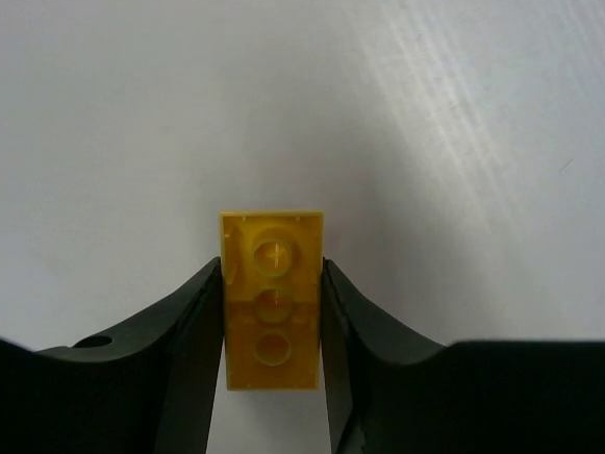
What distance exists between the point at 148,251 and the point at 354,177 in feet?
0.374

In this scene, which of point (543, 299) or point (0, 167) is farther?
point (0, 167)

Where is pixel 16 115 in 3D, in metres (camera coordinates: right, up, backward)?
(-0.157, 0.061, -0.216)

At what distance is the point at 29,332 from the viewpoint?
0.240m

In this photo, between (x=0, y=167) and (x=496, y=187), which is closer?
(x=496, y=187)

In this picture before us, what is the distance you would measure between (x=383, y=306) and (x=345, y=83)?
0.102m

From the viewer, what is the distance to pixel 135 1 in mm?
191

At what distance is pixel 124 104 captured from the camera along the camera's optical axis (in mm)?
201

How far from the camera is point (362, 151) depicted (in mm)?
181

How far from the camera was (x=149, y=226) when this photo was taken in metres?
0.210

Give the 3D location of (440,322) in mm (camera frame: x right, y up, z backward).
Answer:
(63, -43, -186)

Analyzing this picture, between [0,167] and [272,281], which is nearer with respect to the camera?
[272,281]

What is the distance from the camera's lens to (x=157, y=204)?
20.7cm

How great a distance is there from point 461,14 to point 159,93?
13.9 centimetres

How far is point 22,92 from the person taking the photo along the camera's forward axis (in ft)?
0.699

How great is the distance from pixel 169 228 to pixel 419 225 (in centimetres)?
12.3

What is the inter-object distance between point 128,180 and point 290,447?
0.163m

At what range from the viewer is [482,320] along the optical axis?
0.182 metres

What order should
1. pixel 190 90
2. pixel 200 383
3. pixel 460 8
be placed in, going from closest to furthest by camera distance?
pixel 200 383, pixel 460 8, pixel 190 90

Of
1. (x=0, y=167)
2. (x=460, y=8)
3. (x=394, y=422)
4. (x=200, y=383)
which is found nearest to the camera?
(x=394, y=422)

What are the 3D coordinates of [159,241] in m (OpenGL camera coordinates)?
(-0.074, -0.007, -0.210)

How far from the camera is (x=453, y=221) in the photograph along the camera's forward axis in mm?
178

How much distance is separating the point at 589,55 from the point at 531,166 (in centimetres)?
4.5
